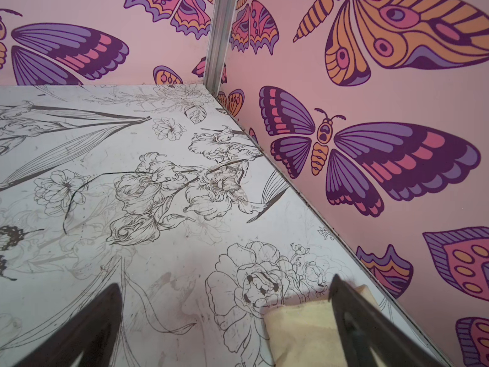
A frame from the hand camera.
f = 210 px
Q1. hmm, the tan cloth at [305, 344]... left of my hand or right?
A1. right

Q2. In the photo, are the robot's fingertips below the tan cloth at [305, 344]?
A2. No.

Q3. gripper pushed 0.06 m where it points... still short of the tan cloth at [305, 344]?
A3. No.

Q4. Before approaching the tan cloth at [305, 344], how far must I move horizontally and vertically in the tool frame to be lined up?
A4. 0.069 m to the right and 0.119 m down.

